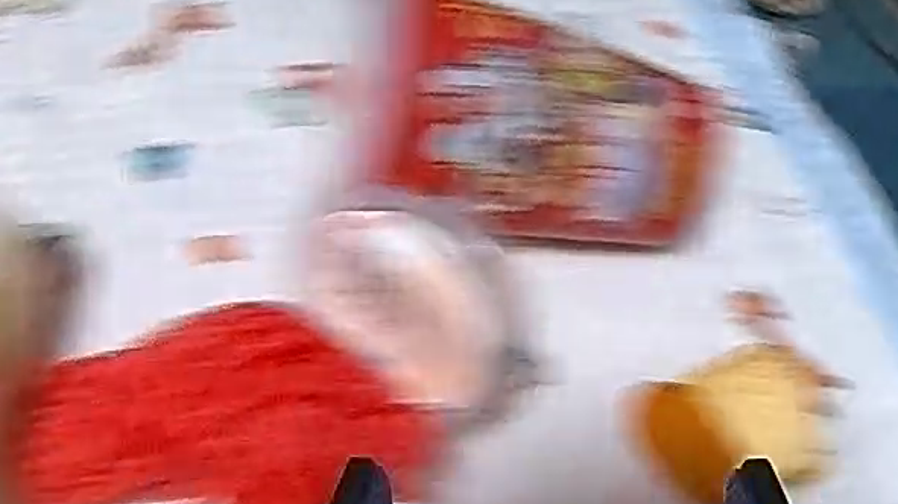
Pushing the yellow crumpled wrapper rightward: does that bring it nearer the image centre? no
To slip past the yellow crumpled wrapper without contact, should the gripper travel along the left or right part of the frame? left
